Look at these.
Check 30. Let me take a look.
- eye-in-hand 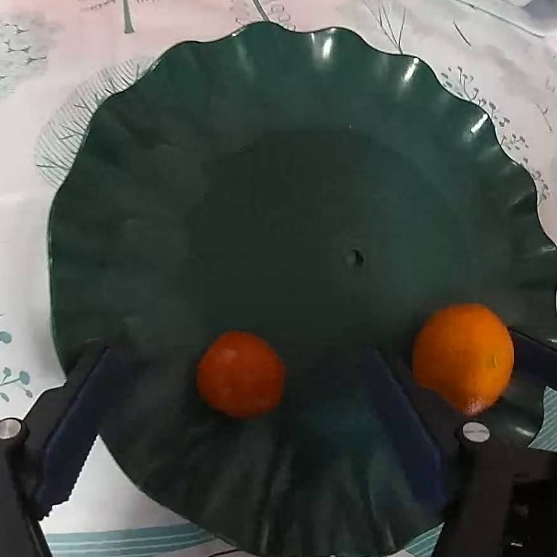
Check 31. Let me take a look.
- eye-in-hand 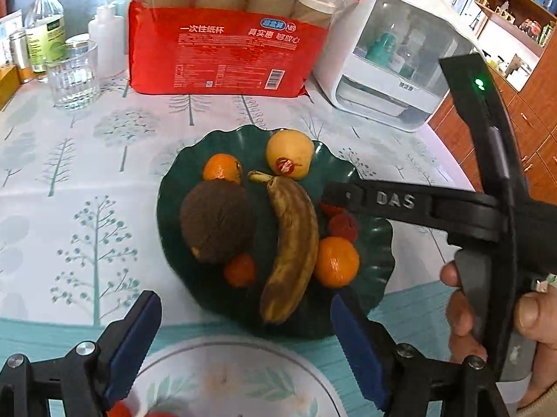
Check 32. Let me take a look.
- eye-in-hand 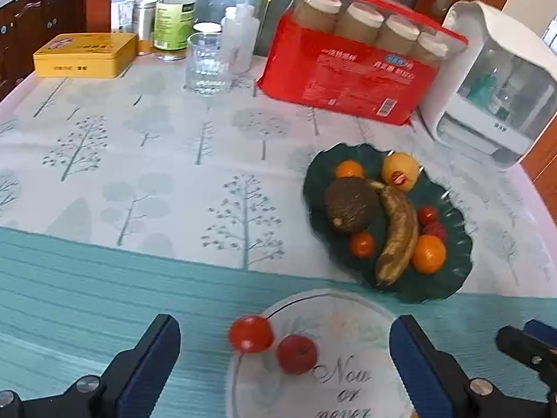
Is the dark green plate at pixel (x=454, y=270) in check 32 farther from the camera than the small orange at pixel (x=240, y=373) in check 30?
Yes
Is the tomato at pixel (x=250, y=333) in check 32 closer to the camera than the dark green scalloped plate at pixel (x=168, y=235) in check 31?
No
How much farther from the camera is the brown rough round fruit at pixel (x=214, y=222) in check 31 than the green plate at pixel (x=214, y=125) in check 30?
1.1 in
